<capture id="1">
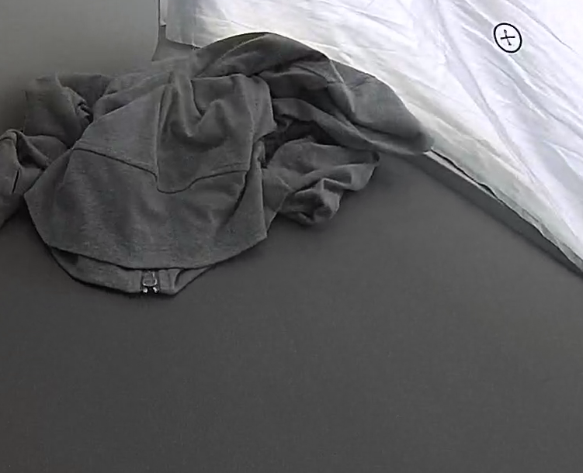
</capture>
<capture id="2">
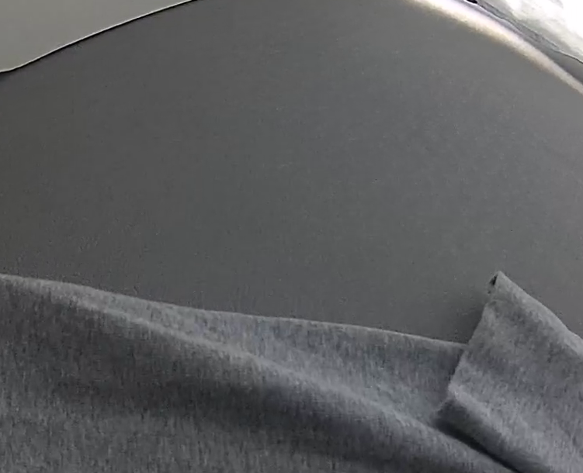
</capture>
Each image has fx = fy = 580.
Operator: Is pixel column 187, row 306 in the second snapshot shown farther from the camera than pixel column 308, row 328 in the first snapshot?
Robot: no
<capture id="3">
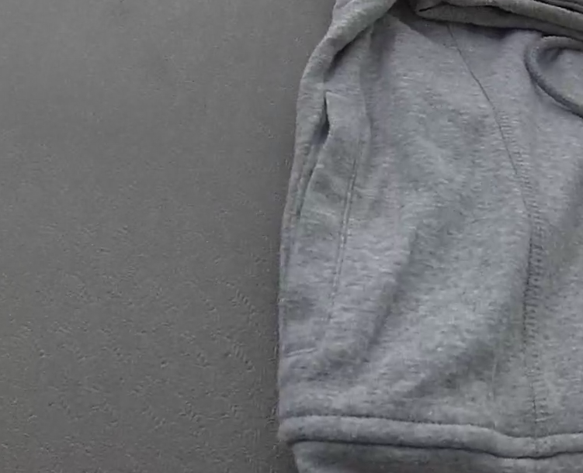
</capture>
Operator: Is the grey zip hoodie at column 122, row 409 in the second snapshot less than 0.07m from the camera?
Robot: no
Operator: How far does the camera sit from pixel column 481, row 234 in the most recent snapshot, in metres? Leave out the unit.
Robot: 0.199
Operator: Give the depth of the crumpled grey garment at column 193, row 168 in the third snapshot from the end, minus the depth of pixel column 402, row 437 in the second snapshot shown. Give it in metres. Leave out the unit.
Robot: 0.299
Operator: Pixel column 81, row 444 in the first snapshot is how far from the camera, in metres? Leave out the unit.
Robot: 0.302
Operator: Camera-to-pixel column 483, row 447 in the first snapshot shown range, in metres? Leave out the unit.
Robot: 0.350
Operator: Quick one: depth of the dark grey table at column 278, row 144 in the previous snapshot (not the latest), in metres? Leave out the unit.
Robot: 0.279
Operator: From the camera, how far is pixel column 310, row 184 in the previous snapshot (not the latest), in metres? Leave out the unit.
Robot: 0.264
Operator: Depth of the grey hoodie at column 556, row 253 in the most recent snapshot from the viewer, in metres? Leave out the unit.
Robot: 0.205
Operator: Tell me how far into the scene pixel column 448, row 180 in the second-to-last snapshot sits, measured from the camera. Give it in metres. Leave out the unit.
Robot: 0.301
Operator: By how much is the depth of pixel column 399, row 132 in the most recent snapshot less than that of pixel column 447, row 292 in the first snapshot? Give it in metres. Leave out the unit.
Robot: 0.237
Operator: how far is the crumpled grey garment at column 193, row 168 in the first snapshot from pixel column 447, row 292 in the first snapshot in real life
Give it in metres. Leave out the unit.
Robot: 0.229
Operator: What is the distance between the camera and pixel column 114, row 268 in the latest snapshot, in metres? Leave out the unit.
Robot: 0.210
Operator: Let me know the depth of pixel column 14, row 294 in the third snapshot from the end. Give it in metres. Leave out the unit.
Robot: 0.368
